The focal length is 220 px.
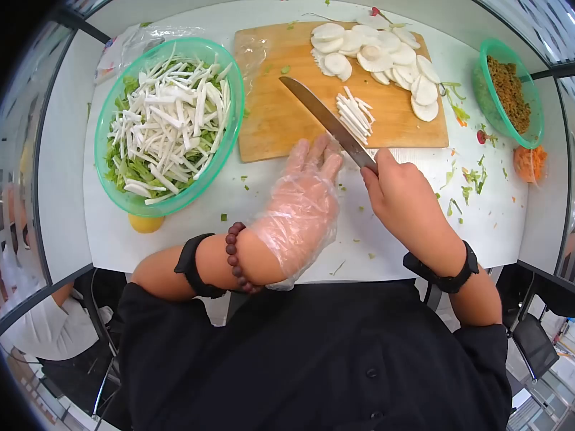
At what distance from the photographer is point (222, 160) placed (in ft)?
0.736

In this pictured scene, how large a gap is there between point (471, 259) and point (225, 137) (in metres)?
0.316

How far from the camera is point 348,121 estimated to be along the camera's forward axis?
10.44 inches

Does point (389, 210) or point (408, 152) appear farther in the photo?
point (408, 152)

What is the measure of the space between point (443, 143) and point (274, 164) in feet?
0.871

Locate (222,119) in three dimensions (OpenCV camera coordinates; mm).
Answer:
(-75, -108, 224)

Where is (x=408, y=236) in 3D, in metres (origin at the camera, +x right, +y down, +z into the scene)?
(0.127, 0.021, 0.207)

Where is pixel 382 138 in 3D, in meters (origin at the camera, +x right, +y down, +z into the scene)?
(0.129, -0.109, 0.273)

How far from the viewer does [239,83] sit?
8.21 inches

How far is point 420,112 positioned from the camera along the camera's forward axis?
0.841 ft

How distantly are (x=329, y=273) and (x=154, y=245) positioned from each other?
277 millimetres

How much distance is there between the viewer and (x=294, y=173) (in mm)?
231

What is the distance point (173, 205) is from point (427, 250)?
0.945 feet

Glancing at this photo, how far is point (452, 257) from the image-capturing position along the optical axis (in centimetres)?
19.1

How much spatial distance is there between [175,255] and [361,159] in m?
0.253

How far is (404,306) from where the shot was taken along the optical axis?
0.285 m

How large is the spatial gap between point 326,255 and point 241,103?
0.234m

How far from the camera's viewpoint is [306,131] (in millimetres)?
274

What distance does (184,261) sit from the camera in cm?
20.7
